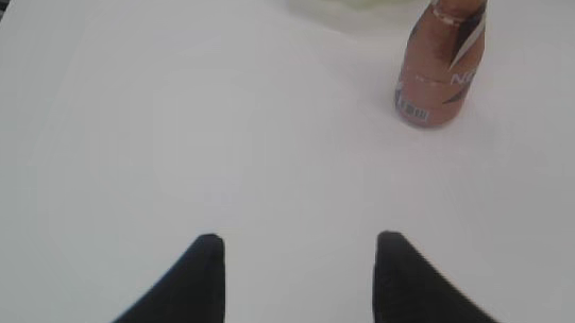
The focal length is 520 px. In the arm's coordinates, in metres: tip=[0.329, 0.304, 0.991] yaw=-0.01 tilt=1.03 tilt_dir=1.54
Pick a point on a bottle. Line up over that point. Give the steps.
Bottle: pixel (445, 45)
Going straight down, the gripper lands: below the image
Offset right in the image ≈ 0.111 m
Offset up in the image ≈ 0.229 m
Image right, in the arm's axes = (cos(yaw), sin(yaw)) = (cos(-0.01), sin(-0.01)) = (1.000, -0.010)
Image up, in the arm's axes = (-sin(yaw), cos(yaw)) = (0.010, 1.000)
Move = offset right × image right + offset up × image up = 0.111 × (1.000, -0.010) + 0.229 × (0.010, 1.000) = (0.113, 0.228) m
New position = tip + move = (0.329, 0.304) + (0.113, 0.228) = (0.442, 0.532) m
Distance to move = √(0.113² + 0.228²) = 0.254 m
Already lined up (within 0.02 m)? 0.254 ≥ 0.02, so no
